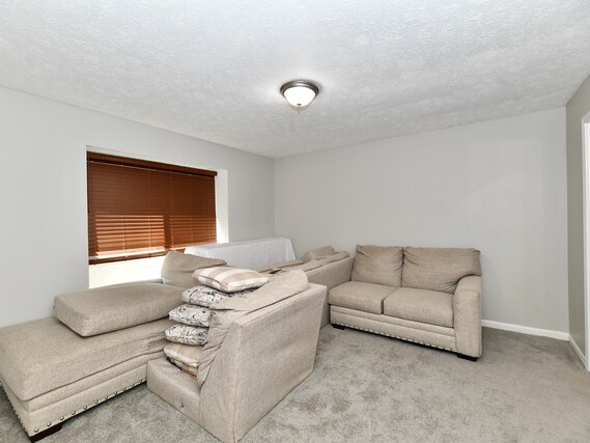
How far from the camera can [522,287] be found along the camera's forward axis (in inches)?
128

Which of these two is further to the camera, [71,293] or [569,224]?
[569,224]

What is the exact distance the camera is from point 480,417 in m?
1.91

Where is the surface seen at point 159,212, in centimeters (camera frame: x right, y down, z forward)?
(-174, -12, 371)

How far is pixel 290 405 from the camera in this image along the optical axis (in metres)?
2.02

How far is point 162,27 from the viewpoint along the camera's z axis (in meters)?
1.62

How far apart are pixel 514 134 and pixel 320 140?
2.22m

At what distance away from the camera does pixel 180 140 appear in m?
3.62

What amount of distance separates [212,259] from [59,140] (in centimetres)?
178

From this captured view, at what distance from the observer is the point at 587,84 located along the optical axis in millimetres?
2369

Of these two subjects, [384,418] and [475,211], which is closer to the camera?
[384,418]

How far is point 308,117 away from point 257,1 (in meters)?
1.74

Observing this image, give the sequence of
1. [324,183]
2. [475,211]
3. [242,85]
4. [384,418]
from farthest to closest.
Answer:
[324,183] > [475,211] > [242,85] > [384,418]

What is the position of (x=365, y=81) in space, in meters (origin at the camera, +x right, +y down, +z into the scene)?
(0.55, -1.10, 2.32)

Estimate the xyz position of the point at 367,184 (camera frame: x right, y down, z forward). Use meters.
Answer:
(1.05, -0.54, 4.26)

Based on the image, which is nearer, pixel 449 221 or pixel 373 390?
pixel 373 390

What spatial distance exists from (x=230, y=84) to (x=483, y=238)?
3199mm

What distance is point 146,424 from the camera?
1836 millimetres

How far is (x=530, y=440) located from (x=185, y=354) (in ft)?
7.11

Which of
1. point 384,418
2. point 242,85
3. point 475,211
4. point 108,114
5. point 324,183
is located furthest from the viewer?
point 324,183

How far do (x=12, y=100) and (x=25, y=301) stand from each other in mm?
1639

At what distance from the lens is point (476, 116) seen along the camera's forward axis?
3.22 metres

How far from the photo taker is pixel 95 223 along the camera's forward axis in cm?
310
